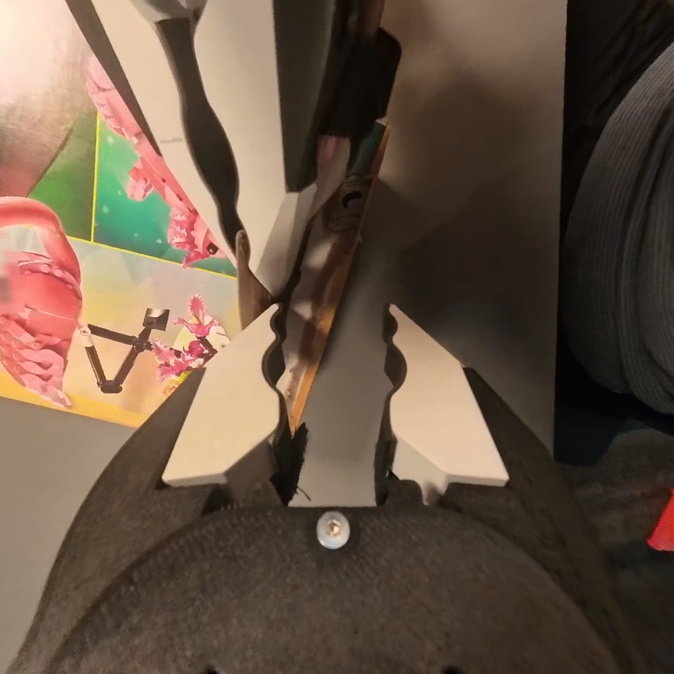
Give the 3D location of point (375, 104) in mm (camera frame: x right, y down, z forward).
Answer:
(12, -72, 88)

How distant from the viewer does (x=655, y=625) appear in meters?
1.390

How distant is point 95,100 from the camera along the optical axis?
124 millimetres

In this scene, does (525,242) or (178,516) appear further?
(525,242)

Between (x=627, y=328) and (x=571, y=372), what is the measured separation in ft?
0.334

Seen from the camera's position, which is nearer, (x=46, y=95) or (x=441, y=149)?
(x=46, y=95)

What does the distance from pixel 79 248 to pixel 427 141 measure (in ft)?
0.699

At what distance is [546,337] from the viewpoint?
0.765ft

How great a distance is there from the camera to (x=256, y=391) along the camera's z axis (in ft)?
0.275

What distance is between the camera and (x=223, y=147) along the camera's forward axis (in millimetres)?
102

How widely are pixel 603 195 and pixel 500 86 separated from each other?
0.436ft

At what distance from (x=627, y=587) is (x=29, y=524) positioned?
2.182 meters

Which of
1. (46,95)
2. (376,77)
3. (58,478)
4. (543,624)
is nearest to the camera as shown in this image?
(543,624)

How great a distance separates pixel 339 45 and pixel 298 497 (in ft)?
0.904

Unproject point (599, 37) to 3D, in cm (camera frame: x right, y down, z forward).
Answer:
(22.7, -25.9, 24.4)

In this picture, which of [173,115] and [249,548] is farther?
[173,115]

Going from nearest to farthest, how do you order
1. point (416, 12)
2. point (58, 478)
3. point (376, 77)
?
1. point (376, 77)
2. point (416, 12)
3. point (58, 478)

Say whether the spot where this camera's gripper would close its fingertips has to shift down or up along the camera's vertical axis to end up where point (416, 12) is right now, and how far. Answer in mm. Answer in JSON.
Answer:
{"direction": "up", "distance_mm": 184}

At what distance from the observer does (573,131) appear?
0.263m

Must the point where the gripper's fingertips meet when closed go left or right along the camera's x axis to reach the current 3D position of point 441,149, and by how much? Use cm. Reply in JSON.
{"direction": "right", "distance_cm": 7.1}

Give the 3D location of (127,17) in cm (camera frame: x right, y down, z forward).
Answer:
(-5.5, -8.4, 7.4)

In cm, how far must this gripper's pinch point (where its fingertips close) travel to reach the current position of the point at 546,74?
21.4

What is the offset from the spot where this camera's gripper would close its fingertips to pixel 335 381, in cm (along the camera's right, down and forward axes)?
(-0.1, 5.0, 7.2)

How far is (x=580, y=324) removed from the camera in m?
0.275

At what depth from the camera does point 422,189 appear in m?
0.198

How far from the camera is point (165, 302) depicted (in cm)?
14.7

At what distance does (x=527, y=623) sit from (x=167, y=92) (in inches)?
5.65
